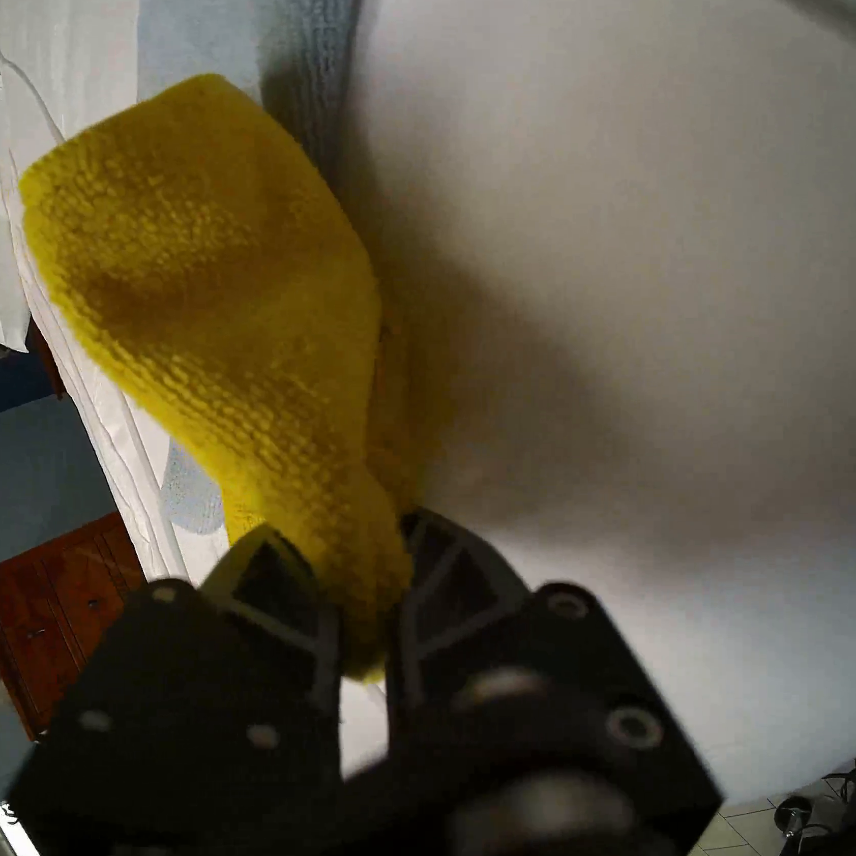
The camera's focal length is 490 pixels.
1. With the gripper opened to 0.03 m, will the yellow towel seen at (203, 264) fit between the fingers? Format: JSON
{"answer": false}
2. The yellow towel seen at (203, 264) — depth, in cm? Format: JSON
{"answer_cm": 8.7}
